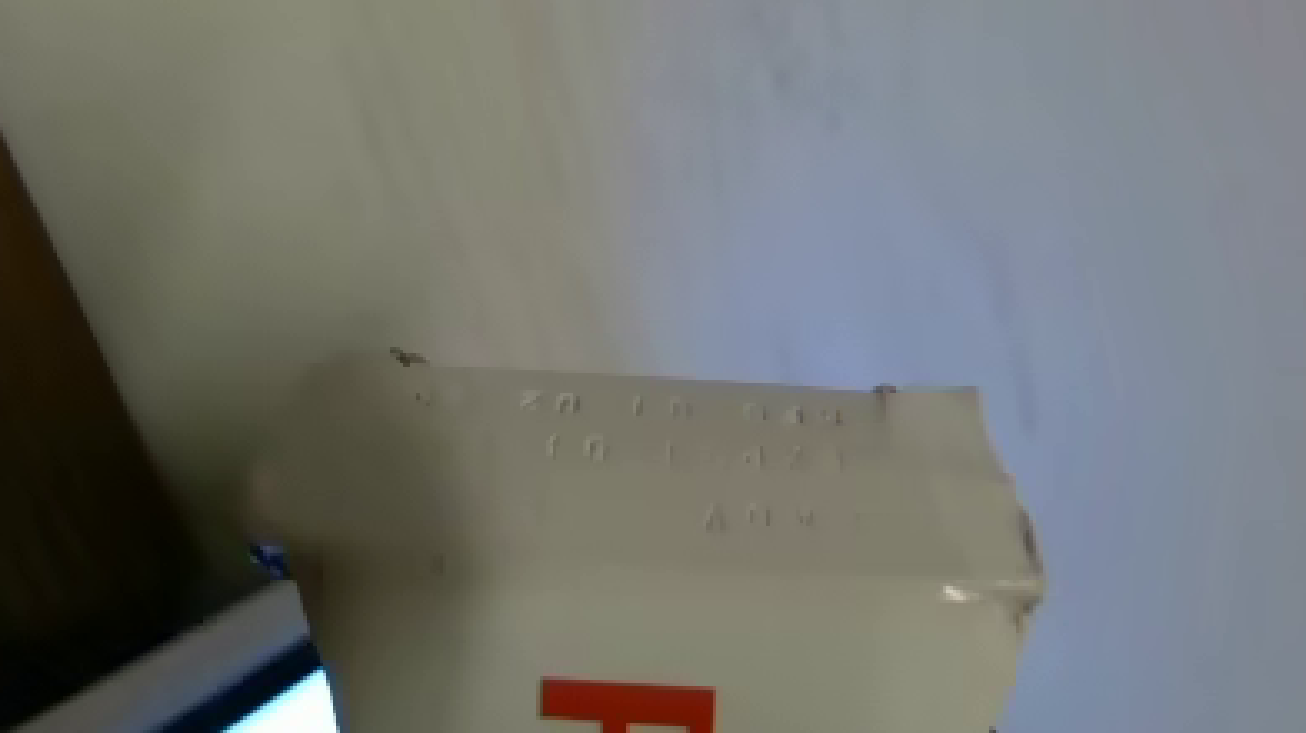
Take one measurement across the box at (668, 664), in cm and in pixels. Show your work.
Physical span: about 4.1 cm
Edge pixels: (324, 664), (1014, 664)
Span in pixels = 1014 - 324 = 690 px
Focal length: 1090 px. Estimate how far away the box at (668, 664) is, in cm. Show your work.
Distance = focal length * physical span / span in pixels = 1090 * 4.1 / 690 = 6.5 cm
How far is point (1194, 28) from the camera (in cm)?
14.4
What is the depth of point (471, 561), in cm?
6.1
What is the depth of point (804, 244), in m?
0.164
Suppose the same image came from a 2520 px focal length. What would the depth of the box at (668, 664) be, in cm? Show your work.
Distance = focal length * physical span / span in pixels = 2520 * 4.1 / 690 = 15.0 cm
